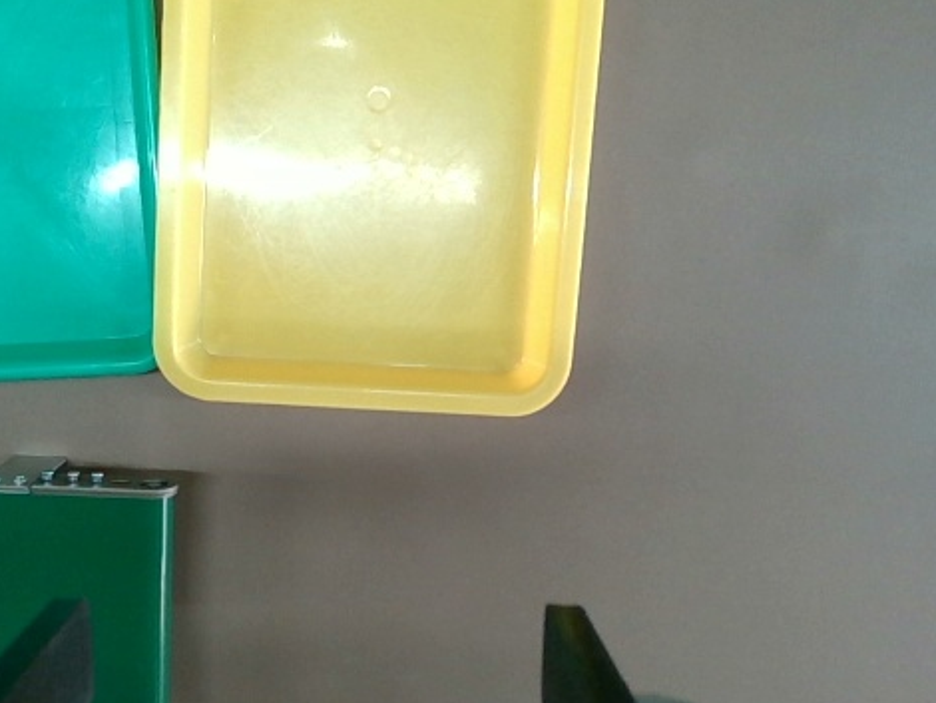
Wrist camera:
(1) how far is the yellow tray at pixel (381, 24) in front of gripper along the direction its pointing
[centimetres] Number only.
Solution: 35.3
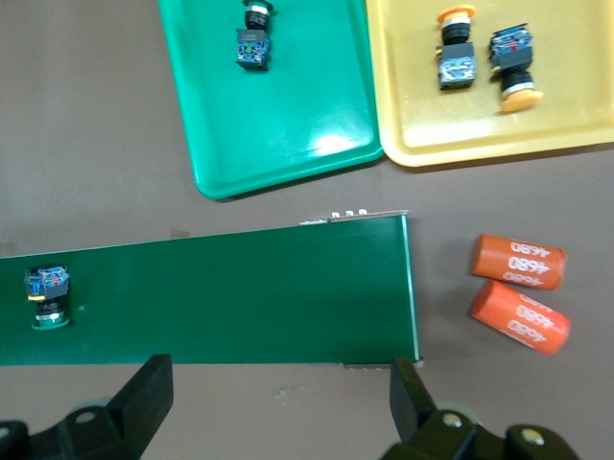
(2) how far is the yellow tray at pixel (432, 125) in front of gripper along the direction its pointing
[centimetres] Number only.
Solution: 27.8
